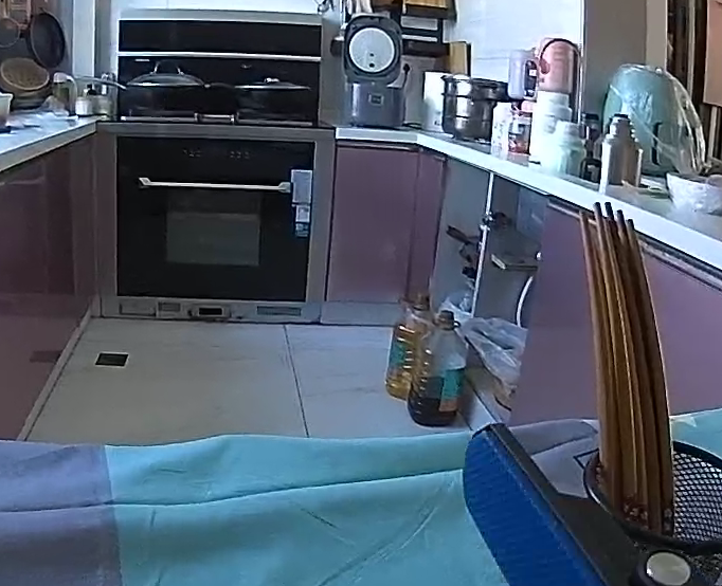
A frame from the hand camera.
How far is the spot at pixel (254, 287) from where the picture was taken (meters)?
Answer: Around 2.593 meters.
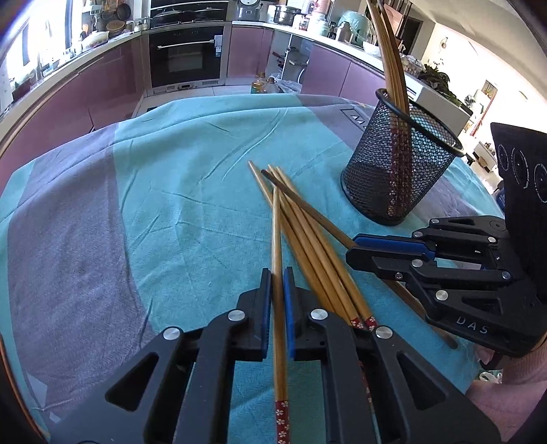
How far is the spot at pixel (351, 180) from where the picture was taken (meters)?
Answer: Around 0.174 meters.
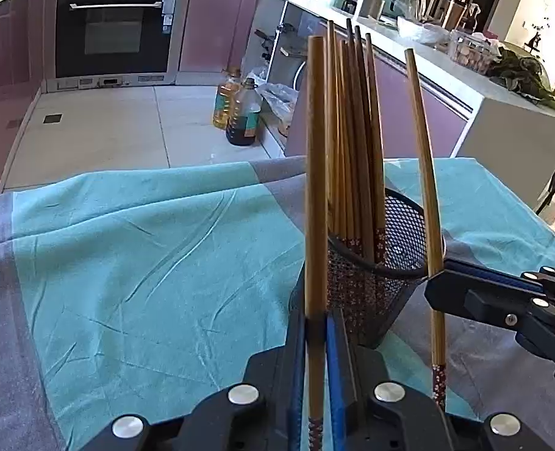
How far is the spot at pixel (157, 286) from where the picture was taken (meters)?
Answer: Around 0.266 meters.
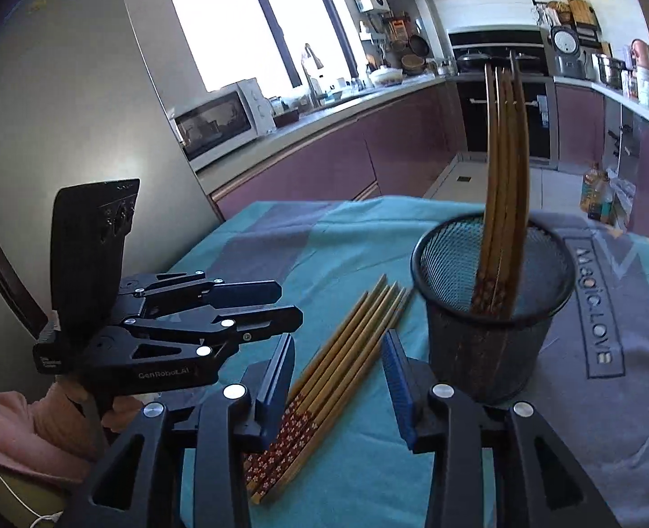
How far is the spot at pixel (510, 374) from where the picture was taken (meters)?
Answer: Around 0.124 meters.
